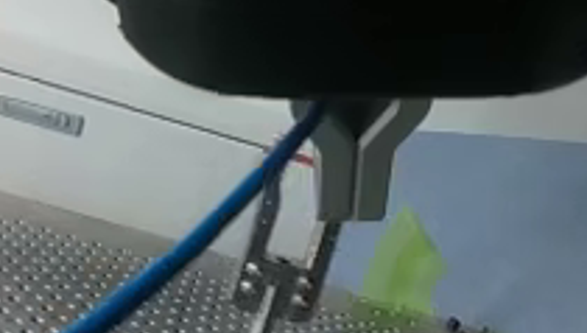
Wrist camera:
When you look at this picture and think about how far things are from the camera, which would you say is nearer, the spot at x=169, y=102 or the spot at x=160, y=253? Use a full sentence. Measured from the camera, the closer of the spot at x=169, y=102 and the spot at x=160, y=253 is the spot at x=160, y=253.
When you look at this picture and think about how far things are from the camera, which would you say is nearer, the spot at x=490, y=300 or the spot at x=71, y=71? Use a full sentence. Measured from the camera, the closer of the spot at x=490, y=300 and the spot at x=71, y=71 is the spot at x=490, y=300.
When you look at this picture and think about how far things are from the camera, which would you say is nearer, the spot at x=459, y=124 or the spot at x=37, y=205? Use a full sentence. Measured from the camera, the closer of the spot at x=459, y=124 and the spot at x=37, y=205 is the spot at x=37, y=205.
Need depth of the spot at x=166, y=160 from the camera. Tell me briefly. Measured from the camera, the spot at x=166, y=160 is 115.9cm away.
